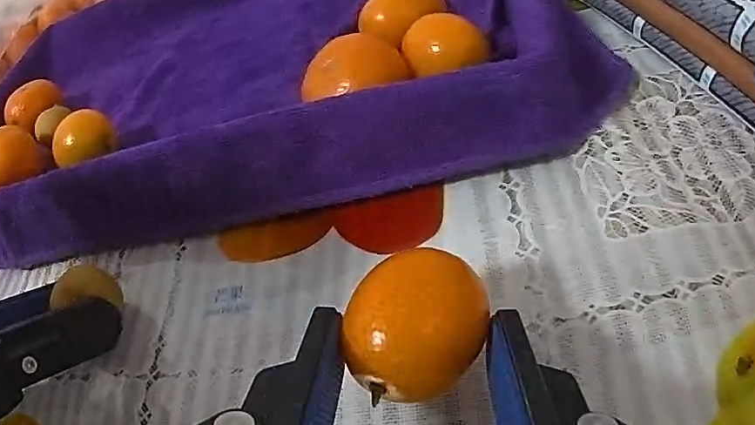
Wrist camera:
(1) Would the NumPy slice img[:, :img.shape[1] // 2] include the part of the purple towel at (194, 61)?
Solution: Yes
(2) If this photo were placed immediately to the right of another photo, would the purple towel at (194, 61) be closer to the join than to this photo's outer edge?
Solution: Yes
